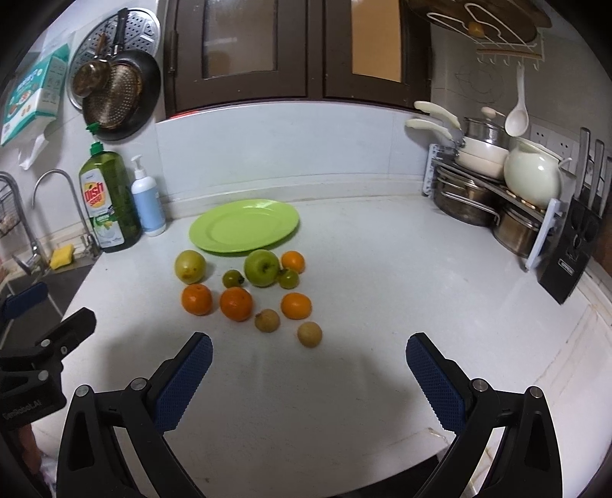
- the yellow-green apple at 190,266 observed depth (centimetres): 30
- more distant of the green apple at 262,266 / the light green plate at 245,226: light green plate
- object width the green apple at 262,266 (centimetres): 5
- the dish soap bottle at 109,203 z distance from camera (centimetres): 34
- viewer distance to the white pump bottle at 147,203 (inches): 16
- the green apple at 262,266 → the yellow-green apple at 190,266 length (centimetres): 11
